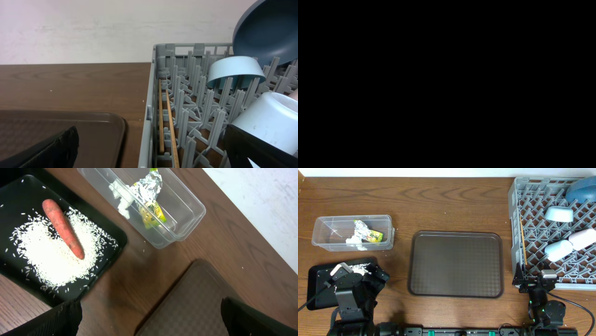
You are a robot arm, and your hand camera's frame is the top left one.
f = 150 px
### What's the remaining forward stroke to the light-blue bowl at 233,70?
0.212 metres

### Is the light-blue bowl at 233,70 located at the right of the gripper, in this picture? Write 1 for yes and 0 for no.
1

